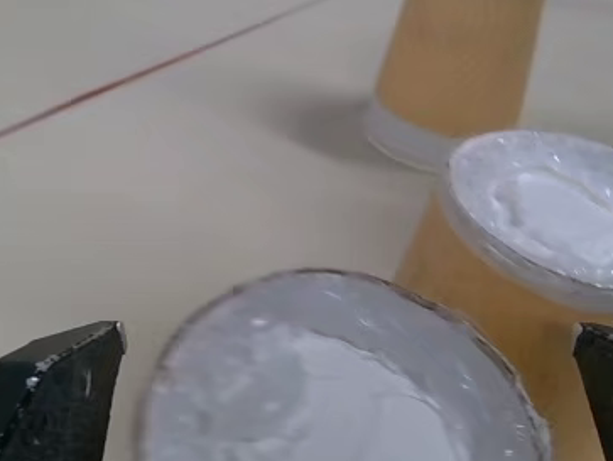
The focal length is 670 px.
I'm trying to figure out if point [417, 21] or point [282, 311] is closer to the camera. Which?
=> Point [282, 311] is closest.
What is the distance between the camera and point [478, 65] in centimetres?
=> The camera is 26.7 centimeters from point [478, 65].
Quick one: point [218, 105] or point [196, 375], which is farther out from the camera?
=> Point [218, 105] is farther.
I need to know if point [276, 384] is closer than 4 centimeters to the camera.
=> No.
